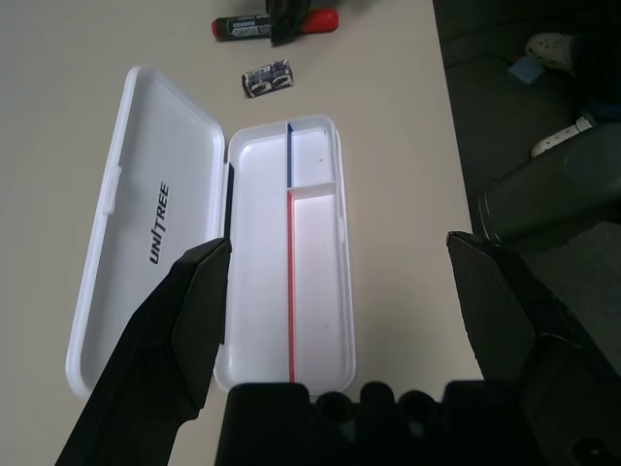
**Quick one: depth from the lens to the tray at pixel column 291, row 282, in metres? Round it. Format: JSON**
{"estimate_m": 0.26}

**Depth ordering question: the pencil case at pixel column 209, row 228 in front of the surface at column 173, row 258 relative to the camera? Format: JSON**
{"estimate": false}

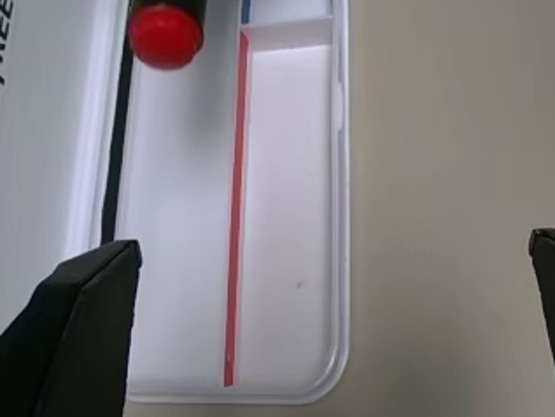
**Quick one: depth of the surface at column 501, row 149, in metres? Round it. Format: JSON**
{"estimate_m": 0.24}

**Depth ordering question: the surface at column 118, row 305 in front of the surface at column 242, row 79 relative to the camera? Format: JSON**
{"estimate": true}

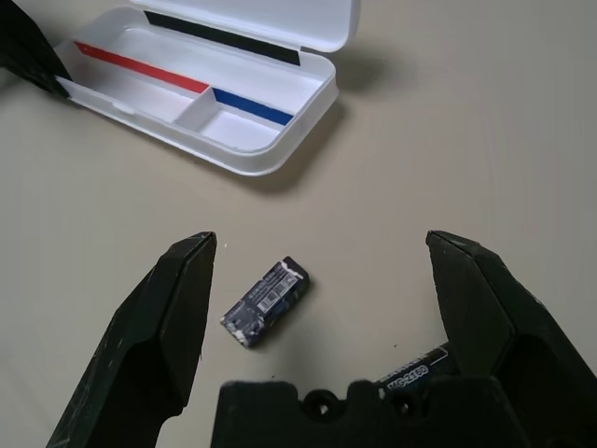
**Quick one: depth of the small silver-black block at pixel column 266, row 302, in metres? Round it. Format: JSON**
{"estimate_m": 0.16}

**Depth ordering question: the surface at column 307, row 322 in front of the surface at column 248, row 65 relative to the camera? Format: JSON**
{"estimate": true}

